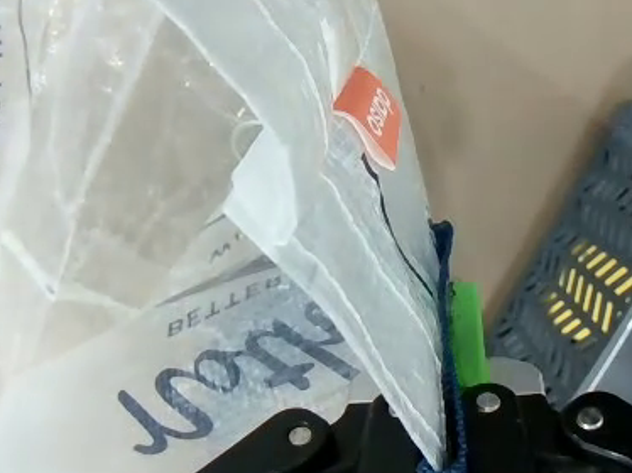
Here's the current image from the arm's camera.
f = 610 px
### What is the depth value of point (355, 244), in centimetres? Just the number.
10.4

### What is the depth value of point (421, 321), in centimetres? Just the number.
11.1

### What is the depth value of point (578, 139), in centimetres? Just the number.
35.4

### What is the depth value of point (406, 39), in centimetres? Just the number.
33.7

